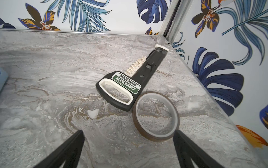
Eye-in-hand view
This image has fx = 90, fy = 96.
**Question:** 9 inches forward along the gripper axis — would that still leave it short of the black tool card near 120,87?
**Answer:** no

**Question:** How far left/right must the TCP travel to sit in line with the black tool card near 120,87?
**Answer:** For the black tool card near 120,87: 0.024 metres left.

